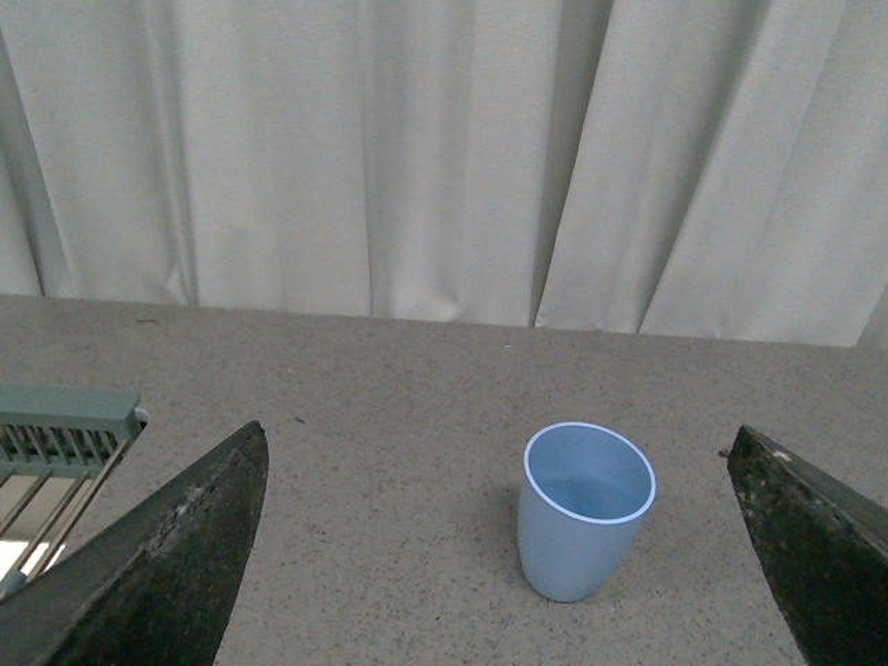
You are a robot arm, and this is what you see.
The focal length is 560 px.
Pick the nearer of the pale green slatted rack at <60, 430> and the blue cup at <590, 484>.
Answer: The blue cup, it seems.
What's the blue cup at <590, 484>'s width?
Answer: I'd say 7.1 centimeters.
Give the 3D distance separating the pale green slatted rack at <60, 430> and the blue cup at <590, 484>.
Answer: Somewhere around 43.3 centimeters.
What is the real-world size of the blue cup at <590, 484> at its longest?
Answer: I'd put the blue cup at <590, 484> at 11.4 centimeters.
